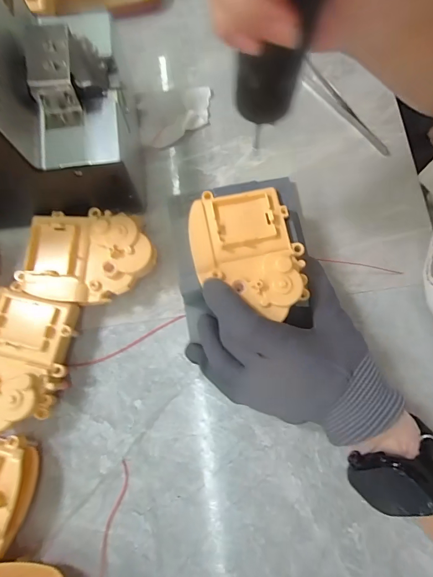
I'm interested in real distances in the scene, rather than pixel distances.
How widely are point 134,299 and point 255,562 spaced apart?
0.22 meters

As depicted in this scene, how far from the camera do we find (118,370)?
0.28 metres

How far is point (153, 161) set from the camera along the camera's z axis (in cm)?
31.3

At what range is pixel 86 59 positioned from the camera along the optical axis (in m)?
0.23

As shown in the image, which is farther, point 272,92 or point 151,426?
point 151,426

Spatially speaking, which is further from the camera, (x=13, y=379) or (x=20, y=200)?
(x=20, y=200)

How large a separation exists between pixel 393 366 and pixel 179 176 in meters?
0.24

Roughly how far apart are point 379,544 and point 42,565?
0.774 ft

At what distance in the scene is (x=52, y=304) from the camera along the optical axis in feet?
0.85

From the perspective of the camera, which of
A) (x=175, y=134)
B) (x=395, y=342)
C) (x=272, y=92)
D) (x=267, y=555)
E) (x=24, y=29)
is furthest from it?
(x=175, y=134)

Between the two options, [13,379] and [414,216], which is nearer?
[13,379]

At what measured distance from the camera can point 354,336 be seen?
23.2 cm

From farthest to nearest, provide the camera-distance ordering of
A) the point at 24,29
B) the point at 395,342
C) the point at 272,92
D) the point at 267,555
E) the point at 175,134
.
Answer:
1. the point at 175,134
2. the point at 395,342
3. the point at 267,555
4. the point at 24,29
5. the point at 272,92

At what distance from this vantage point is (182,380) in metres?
0.27

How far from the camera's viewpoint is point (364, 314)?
28.5 cm

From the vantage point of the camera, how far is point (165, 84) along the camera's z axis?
32.8 centimetres

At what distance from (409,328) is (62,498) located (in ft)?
0.99

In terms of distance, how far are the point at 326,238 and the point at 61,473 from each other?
284mm

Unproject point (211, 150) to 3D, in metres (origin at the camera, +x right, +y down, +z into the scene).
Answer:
(-0.005, -0.127, 0.317)

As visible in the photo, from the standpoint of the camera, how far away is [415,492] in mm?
209

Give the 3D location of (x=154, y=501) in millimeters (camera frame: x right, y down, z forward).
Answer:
(-46, 159, 256)

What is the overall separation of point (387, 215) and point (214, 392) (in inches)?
8.41

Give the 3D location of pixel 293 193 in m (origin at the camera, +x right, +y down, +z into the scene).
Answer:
(0.068, -0.084, 0.304)
